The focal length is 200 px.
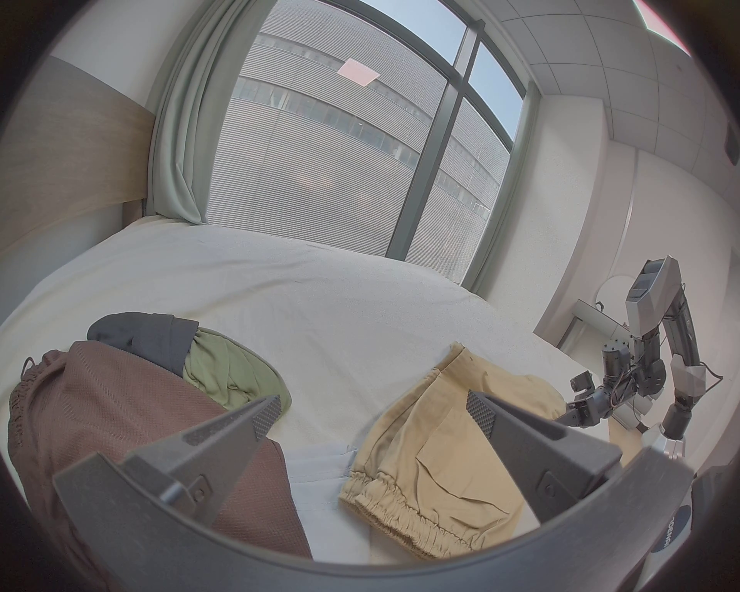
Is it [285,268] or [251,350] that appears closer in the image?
[251,350]

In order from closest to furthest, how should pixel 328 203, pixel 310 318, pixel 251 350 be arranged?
pixel 251 350 < pixel 310 318 < pixel 328 203

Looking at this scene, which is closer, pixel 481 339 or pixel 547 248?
pixel 481 339

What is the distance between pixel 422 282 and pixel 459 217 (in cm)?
106.3

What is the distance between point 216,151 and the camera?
68.5cm

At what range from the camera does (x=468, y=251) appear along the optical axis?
1.932m

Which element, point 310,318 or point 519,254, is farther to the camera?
point 519,254

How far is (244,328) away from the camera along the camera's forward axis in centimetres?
28.9

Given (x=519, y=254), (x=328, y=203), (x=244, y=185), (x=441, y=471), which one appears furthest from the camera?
(x=519, y=254)

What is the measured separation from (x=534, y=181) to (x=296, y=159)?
2.191 metres

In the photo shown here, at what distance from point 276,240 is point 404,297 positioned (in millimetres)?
651

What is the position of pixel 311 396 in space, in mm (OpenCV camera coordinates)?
(-73, 125, 228)

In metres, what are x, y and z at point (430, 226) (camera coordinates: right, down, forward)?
(0.499, -0.575, 1.555)

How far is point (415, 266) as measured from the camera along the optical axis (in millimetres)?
1499

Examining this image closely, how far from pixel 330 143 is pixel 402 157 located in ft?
1.784

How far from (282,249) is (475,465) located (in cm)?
85.3

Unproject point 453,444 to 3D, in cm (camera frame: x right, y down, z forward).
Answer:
(11.2, 19.8, 21.6)

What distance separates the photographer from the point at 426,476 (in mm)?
168

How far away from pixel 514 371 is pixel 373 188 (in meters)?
1.283

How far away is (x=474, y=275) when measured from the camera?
195.1 cm

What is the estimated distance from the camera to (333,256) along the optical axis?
0.941 metres

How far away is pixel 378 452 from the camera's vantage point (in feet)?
0.576

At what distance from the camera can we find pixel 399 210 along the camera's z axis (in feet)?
4.695
